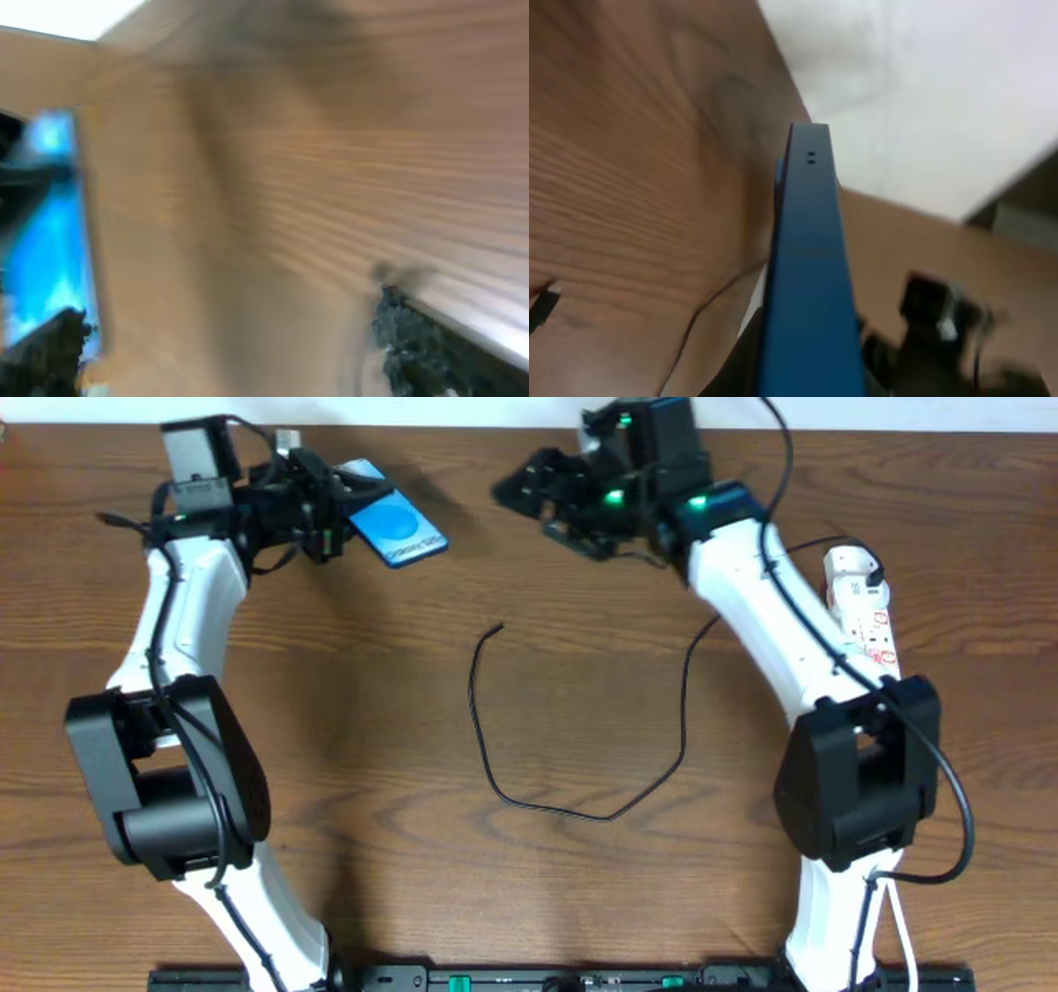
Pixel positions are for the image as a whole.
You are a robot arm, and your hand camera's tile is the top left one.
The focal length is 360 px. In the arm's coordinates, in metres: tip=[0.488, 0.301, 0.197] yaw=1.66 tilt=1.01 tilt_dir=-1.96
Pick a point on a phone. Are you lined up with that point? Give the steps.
Phone: pixel (49, 254)
Where the gripper would land, going straight down: (495, 252)
Gap right in the picture ≈ -0.165 m
Gap up in the picture ≈ -0.005 m
Picture right, in the arm's axes = (cos(yaw), sin(yaw)) = (cos(1.66), sin(1.66)) = (-0.089, 0.996)
Picture up, in the arm's axes = (-sin(yaw), cos(yaw)) = (-0.996, -0.089)
Move = gap right * picture right + gap up * picture up = -0.165 * (-0.089, 0.996) + (-0.005) * (-0.996, -0.089) = (0.020, -0.164) m
New position = tip + move = (0.488, 0.301) + (0.020, -0.164) = (0.508, 0.137) m
Length of the move = sqrt(0.020^2 + (-0.164)^2) = 0.165 m
Lined up (within 0.02 m)? 0.165 >= 0.02, so no
